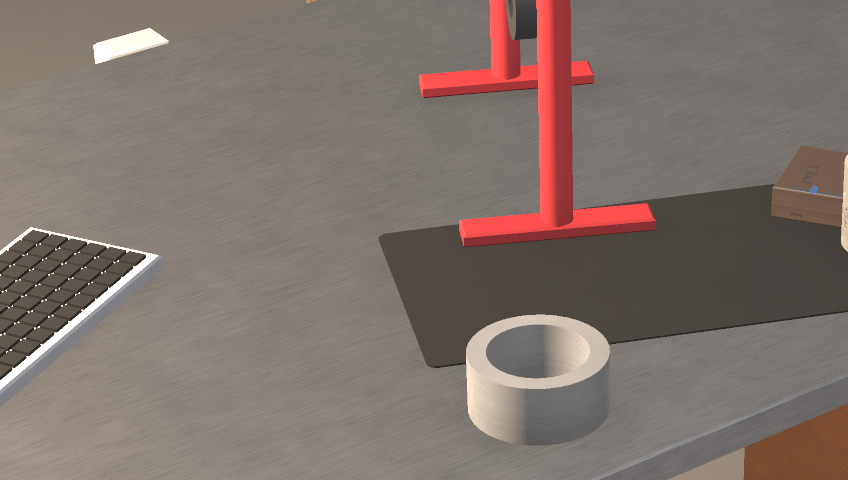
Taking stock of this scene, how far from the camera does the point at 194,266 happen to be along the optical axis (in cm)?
208.2

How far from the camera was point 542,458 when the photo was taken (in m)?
1.81

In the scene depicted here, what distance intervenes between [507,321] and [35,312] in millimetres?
381

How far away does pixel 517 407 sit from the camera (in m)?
1.82

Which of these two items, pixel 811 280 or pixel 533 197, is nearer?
pixel 811 280

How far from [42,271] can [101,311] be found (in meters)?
0.08

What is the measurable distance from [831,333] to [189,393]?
0.49 meters

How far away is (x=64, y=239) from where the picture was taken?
2.10m

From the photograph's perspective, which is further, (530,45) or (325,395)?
(530,45)

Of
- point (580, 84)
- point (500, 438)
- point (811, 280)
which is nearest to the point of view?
point (500, 438)

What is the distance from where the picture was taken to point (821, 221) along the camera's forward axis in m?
2.10

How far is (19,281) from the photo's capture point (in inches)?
80.17

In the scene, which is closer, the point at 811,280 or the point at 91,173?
the point at 811,280

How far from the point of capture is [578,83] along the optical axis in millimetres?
2353

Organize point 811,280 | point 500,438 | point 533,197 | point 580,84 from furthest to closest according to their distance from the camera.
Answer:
point 580,84
point 533,197
point 811,280
point 500,438

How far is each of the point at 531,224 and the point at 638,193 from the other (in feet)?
0.40

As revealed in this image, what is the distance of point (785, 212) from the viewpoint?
2108mm

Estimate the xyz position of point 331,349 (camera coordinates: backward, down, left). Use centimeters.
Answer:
(-195.7, 8.4, 7.1)

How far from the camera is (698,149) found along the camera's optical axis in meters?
2.23

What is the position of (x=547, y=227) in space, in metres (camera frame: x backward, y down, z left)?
(-2.089, -0.010, -0.102)

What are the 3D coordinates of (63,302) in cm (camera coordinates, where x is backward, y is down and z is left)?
(-200.4, 4.9, 28.4)

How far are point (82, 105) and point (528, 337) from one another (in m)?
0.65

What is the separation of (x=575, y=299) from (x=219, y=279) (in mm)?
291
